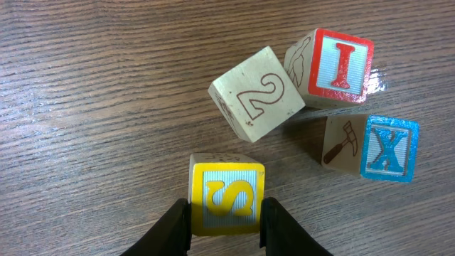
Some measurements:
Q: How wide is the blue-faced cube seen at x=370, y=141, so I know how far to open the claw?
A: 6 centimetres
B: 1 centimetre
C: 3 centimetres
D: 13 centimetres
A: C
